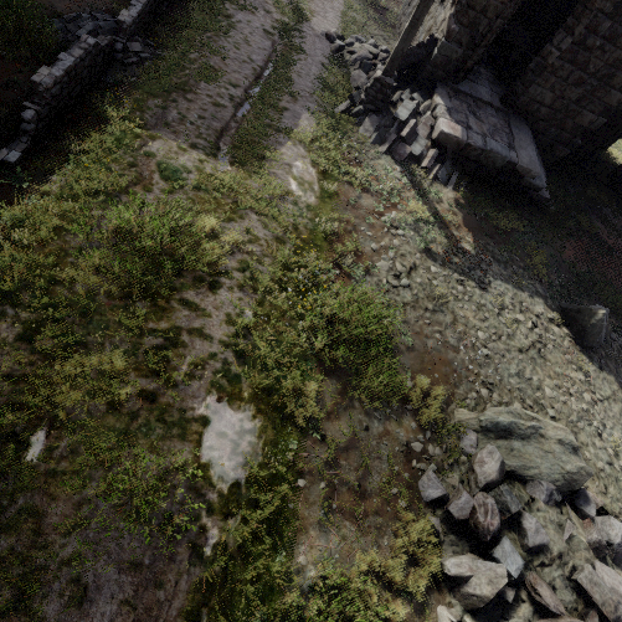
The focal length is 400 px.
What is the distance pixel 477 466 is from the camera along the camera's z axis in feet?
21.1

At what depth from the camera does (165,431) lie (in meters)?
5.21

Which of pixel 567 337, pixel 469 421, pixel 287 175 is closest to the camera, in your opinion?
pixel 469 421

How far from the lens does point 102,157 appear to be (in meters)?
7.01

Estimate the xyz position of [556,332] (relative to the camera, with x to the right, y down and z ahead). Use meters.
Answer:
(5.98, 0.50, 9.43)

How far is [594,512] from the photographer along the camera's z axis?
21.4ft

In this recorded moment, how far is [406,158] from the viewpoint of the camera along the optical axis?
1061 cm

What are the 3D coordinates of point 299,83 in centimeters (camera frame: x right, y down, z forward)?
(-28, -611, 1037)

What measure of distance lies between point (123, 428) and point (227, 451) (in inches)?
51.4

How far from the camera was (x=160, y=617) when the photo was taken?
4.34m

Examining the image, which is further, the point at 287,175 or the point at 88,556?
the point at 287,175

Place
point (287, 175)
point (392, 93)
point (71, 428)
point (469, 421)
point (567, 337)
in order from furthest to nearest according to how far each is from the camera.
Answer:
point (392, 93) → point (567, 337) → point (287, 175) → point (469, 421) → point (71, 428)

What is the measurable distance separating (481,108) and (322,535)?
39.6 ft

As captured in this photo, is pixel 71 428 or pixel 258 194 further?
pixel 258 194

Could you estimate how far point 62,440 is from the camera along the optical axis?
4.80m

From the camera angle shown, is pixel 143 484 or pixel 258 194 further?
pixel 258 194

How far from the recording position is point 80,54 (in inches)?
276

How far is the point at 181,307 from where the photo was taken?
6152 mm

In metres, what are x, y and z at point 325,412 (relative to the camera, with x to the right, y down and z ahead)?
(0.24, 1.55, 6.19)

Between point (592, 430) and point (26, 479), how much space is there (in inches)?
386

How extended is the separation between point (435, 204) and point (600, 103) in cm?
671

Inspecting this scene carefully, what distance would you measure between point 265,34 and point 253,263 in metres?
8.08

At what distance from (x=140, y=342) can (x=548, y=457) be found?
263 inches
